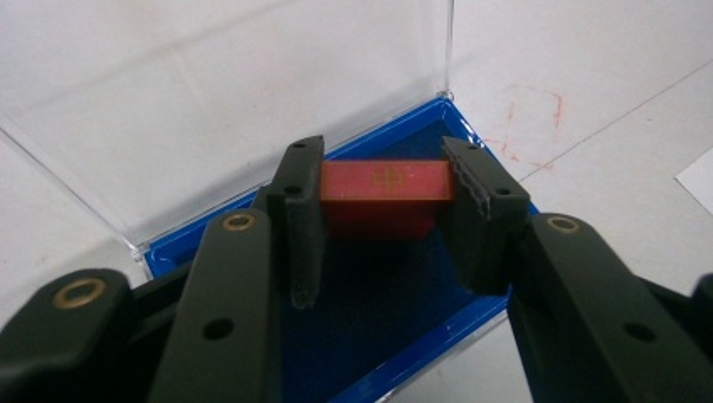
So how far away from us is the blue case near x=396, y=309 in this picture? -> 123 millimetres
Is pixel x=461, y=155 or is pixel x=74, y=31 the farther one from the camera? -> Pixel x=74, y=31
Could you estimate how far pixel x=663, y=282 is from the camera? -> 146 millimetres
